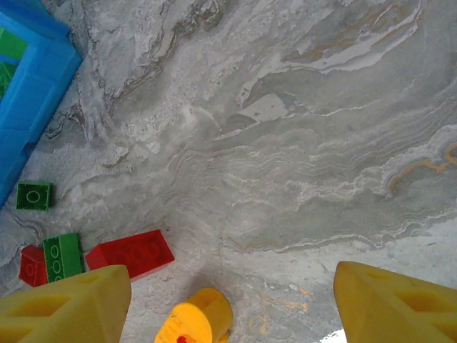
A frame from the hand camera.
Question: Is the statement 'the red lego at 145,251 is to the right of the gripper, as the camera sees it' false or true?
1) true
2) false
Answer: 2)

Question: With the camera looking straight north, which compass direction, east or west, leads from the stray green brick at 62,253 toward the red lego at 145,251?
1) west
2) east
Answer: 2)

